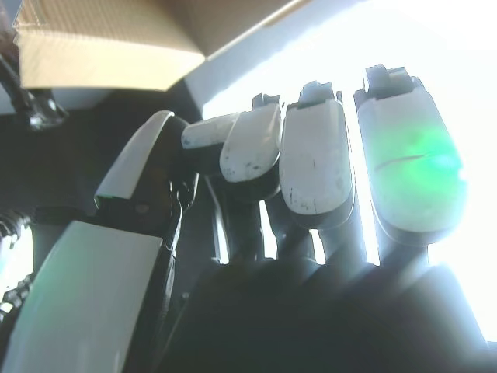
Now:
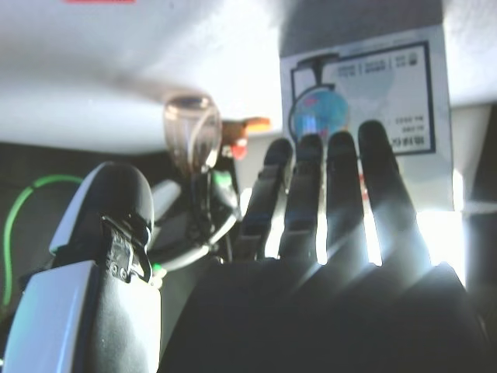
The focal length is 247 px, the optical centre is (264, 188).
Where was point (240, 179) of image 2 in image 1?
[198, 94]
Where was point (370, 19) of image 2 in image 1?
out of view
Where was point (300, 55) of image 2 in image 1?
out of view
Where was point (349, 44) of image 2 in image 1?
out of view
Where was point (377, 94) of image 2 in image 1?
out of view
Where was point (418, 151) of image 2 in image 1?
out of view
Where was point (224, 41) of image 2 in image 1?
out of view
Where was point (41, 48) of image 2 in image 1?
out of view
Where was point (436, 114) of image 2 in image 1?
out of view
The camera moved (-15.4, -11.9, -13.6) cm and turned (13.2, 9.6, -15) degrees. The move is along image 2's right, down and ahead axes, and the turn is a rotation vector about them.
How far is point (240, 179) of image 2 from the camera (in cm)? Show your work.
In image 1: (198, 94)
Lens distortion: small
Corrected for the turn = (198, 94) rotated by (-13.2, -9.6, 15) degrees = (177, 133)
Shift in x = 177 - 240 = -63 px
Pixels from centre = 177 - 264 = -87 px
Depth = (focal length * move right - pixels from centre * move ahead) / shift = (247 * (-15.4) - (-87) * (-13.6)) / (-63) = (-3803.8 - 1183.2) / (-63) = -4987 / (-63) = 79.2 cm
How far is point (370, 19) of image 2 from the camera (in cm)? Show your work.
In image 1: out of view, so can't triangulate
Estimated depth: about 20.9 cm
